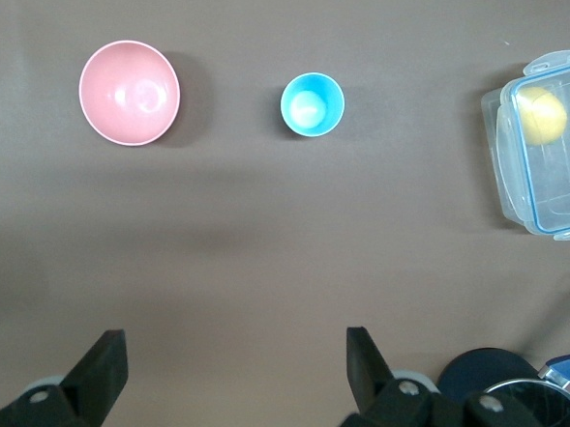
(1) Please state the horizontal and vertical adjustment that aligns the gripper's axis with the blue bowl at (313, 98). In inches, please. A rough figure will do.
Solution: It's 3 in right and 6 in up in the gripper's frame.
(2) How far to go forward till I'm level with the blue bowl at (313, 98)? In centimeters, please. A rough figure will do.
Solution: It's 38 cm.
